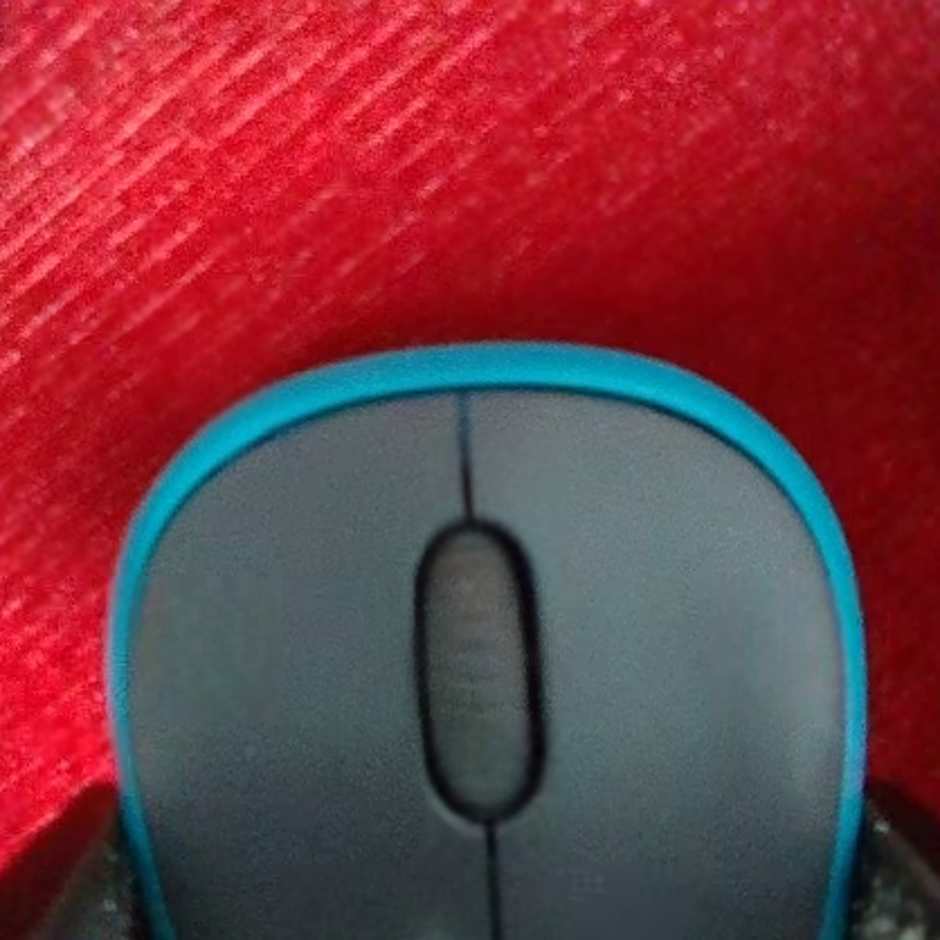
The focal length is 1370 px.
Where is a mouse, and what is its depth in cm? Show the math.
Location: (486, 630)
Edges: (111, 710), (864, 710)
Size in pixels = 864 - 111 = 753 px
Actual size: about 5.5 cm
Depth = focal length * actual size / size in pixels = 1370 * 5.5 / 753 = 10.0 cm
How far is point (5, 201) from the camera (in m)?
0.11
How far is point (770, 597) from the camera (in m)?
0.10
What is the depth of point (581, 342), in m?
0.12
